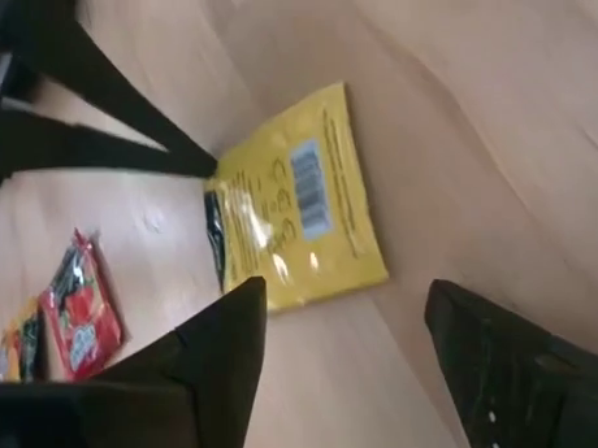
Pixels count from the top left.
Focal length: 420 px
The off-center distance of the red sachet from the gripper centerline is 139 millimetres to the left.
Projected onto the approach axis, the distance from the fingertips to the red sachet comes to 103 millimetres.
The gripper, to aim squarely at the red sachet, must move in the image down.
